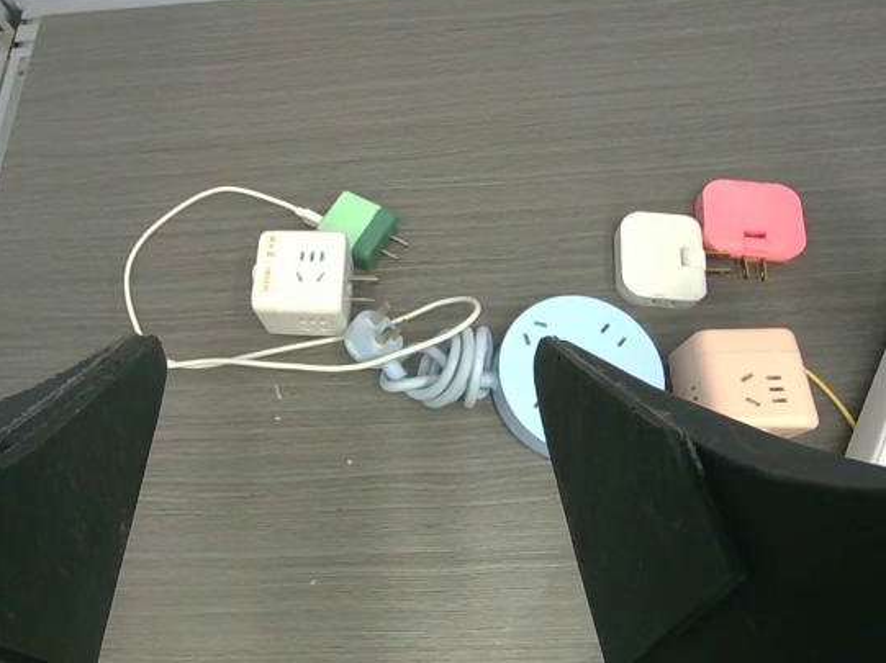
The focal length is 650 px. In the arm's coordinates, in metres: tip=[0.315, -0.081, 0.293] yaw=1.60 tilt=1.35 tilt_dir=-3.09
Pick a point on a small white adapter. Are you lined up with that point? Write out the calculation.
Small white adapter: at (662, 261)
Where the gripper would land if lowered straight down: (391, 506)
Error right in the picture: about 0.186 m
Error up in the picture: about 0.150 m
Picture right, in the arm's axes = (cos(yaw), sin(yaw)) = (cos(1.60), sin(1.60)) = (-0.029, 1.000)
Picture up, in the arm's axes = (-sin(yaw), cos(yaw)) = (-1.000, -0.029)
Move = error right * picture right + error up * picture up = 0.186 * (-0.029, 1.000) + 0.150 * (-1.000, -0.029) = (-0.155, 0.182) m
Goal = tip + move = (0.315, -0.081) + (-0.155, 0.182) = (0.160, 0.101) m
Length of the move = sqrt((-0.155)^2 + 0.182^2) = 0.239 m
Lined up (within 0.02 m)? 0.239 >= 0.02, so no
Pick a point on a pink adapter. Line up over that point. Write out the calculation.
Pink adapter: at (752, 221)
Where the gripper would land if lowered straight down: (391, 506)
Error right in the picture: about 0.251 m
Error up in the picture: about 0.176 m
Picture right, in the arm's axes = (cos(yaw), sin(yaw)) = (cos(1.60), sin(1.60)) = (-0.029, 1.000)
Picture up, in the arm's axes = (-sin(yaw), cos(yaw)) = (-1.000, -0.029)
Move = error right * picture right + error up * picture up = 0.251 * (-0.029, 1.000) + 0.176 * (-1.000, -0.029) = (-0.183, 0.246) m
Goal = tip + move = (0.315, -0.081) + (-0.183, 0.246) = (0.132, 0.165) m
Length of the move = sqrt((-0.183)^2 + 0.246^2) = 0.307 m
Lined up already (within 0.02 m)? 0.307 >= 0.02, so no
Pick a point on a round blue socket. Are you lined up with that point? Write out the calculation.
Round blue socket: at (588, 323)
Where the gripper would land if lowered straight down: (391, 506)
Error right in the picture: about 0.127 m
Error up in the picture: about 0.102 m
Picture right, in the arm's axes = (cos(yaw), sin(yaw)) = (cos(1.60), sin(1.60)) = (-0.029, 1.000)
Picture up, in the arm's axes = (-sin(yaw), cos(yaw)) = (-1.000, -0.029)
Move = error right * picture right + error up * picture up = 0.127 * (-0.029, 1.000) + 0.102 * (-1.000, -0.029) = (-0.106, 0.124) m
Goal = tip + move = (0.315, -0.081) + (-0.106, 0.124) = (0.209, 0.043) m
Length of the move = sqrt((-0.106)^2 + 0.124^2) = 0.163 m
Lined up (within 0.02 m)? 0.163 >= 0.02, so no
